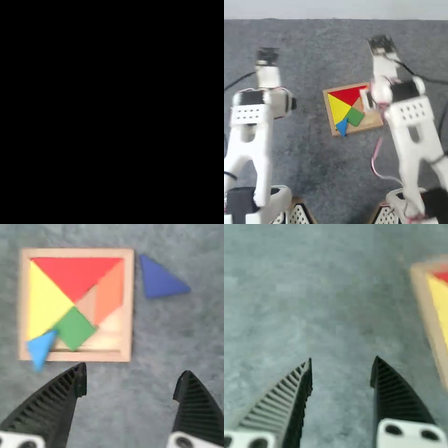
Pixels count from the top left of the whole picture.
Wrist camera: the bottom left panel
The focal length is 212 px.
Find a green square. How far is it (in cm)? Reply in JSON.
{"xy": [74, 329], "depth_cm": 24.6}
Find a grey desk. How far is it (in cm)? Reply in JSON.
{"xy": [191, 331], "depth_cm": 23.6}
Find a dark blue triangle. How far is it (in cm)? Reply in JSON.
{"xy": [158, 280], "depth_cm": 23.0}
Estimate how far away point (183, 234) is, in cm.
23.2
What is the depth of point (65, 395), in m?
0.10
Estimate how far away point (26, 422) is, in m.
0.08
